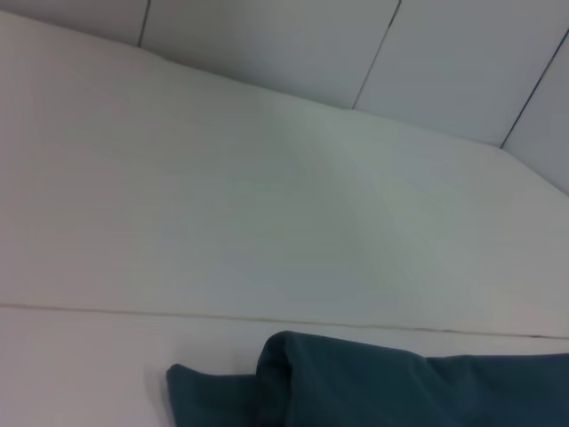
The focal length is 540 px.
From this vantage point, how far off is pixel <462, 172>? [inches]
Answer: 35.6 in.
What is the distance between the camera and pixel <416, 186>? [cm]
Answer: Somewhere near 76.0 cm.
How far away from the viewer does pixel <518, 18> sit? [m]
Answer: About 1.010 m from the camera.
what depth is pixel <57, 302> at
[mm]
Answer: About 332 mm.
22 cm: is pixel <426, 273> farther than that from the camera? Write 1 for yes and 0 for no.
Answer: 1
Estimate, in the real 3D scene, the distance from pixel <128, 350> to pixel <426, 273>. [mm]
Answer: Approximately 323 mm.
